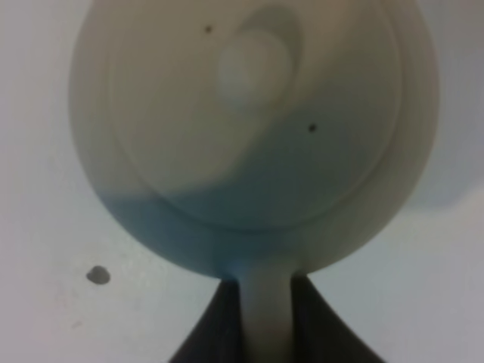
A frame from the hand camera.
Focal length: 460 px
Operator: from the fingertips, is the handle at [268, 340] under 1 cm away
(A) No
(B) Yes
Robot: (A)
